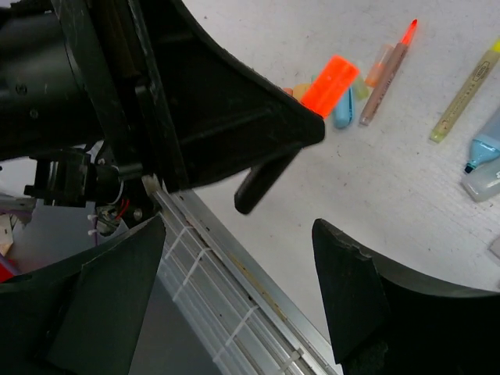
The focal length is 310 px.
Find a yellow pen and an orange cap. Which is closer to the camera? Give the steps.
Yellow pen: at (441, 126), depth ≈ 26.2 cm
Orange cap: at (339, 73), depth ≈ 15.5 cm
Comparison: 15.5 < 26.2
Closer to the camera: orange cap
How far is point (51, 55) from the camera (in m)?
0.113
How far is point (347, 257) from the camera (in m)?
0.098
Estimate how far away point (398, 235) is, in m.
0.281
